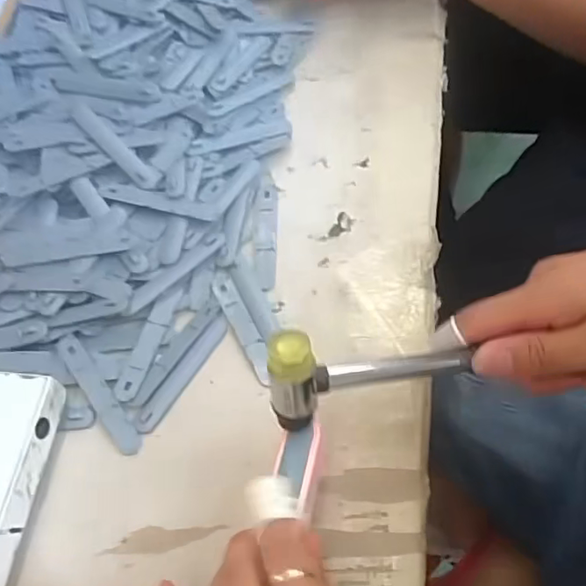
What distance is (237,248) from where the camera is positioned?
43.1 cm

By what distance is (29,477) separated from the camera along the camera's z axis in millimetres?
325

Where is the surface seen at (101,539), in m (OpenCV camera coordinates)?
(-0.120, 0.154, 0.322)

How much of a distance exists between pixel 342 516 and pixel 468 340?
5.17 inches

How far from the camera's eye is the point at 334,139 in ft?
1.596

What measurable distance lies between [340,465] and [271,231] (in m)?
0.194

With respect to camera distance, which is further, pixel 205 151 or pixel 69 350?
pixel 205 151

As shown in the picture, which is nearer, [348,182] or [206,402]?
[206,402]

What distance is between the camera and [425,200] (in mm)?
446

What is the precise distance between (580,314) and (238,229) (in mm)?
259

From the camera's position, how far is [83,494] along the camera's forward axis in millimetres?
339

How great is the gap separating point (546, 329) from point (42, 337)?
1.066ft

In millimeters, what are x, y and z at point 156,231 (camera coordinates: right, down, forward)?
(-101, -41, 432)

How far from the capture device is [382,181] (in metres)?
0.462

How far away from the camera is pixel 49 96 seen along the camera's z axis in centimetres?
51.0

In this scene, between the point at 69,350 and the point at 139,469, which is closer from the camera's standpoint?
the point at 139,469

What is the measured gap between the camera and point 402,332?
0.383 meters

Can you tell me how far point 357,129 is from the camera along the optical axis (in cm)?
49.4

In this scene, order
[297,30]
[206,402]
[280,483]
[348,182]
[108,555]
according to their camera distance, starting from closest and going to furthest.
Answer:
[280,483] < [108,555] < [206,402] < [348,182] < [297,30]

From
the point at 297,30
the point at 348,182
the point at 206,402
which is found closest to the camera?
the point at 206,402

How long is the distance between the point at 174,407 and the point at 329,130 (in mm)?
268

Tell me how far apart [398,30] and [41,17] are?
32.9cm

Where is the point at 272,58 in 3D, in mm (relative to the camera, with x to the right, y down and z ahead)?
(-16, -200, 541)
